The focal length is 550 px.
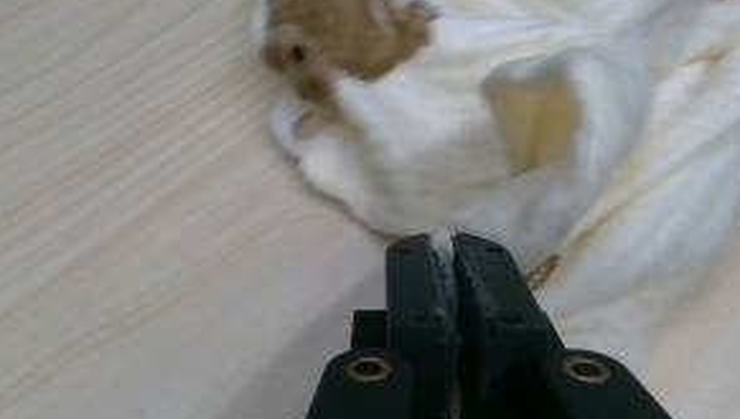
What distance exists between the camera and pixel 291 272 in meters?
0.16

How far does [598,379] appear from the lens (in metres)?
0.07

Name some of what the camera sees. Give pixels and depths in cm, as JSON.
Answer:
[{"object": "cloth", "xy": [568, 107], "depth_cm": 12.0}]

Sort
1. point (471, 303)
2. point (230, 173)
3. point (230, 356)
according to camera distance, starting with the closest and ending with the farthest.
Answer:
point (471, 303) < point (230, 356) < point (230, 173)

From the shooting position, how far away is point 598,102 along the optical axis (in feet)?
0.37

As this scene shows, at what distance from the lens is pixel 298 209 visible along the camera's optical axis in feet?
0.56

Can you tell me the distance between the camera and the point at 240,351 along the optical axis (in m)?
0.15

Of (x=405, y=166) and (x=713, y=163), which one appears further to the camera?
(x=405, y=166)

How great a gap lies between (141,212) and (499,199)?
110 mm

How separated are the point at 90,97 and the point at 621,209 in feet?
0.58

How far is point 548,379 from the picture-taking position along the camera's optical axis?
0.223 feet

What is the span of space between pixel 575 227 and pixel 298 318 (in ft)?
0.25

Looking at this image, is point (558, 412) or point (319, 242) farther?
point (319, 242)

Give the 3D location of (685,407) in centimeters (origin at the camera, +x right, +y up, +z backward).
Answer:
(8.0, -5.0, -13.3)

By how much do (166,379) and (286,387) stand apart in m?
0.03

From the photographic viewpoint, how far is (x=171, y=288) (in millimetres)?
157

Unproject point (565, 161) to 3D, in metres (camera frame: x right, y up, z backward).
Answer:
(0.041, 0.010, -0.116)

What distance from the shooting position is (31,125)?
0.632 ft
